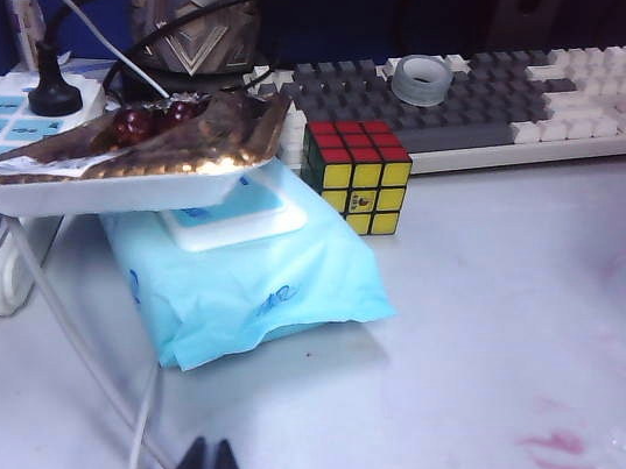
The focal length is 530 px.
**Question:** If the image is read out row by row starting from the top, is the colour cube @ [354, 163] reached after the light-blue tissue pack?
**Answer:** no

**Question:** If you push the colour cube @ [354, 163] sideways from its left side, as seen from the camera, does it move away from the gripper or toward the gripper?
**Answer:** away from the gripper

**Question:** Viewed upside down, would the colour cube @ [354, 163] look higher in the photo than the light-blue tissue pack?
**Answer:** no

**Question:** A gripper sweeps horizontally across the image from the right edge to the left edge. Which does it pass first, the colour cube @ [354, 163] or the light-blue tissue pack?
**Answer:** the colour cube

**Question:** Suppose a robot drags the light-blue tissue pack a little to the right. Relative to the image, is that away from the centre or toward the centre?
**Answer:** toward the centre

